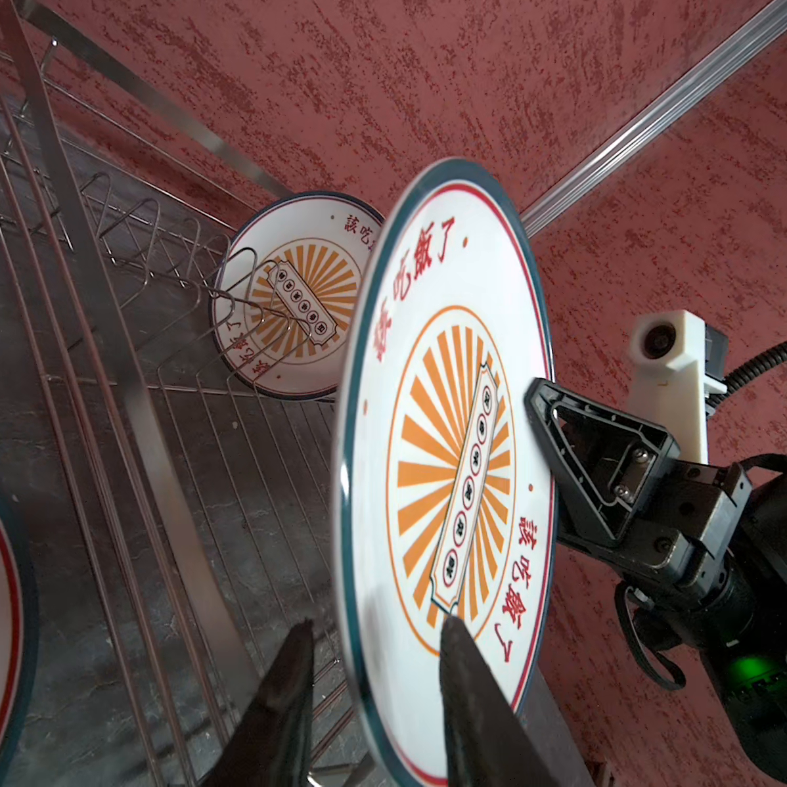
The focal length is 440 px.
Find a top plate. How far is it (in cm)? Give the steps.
Position in the image: (288, 279)
Endpoints: (261, 390), (315, 192)
Size in pixels = √((315 − 261)² + (390 − 192)²) = 205 px
Real size ≈ 17.5 cm
Distance = focal length × real size ÷ size in pixels = 440 × 17.5 ÷ 205 = 37.6 cm
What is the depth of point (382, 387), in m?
0.106
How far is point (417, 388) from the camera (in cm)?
13.0
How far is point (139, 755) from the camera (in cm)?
19.9
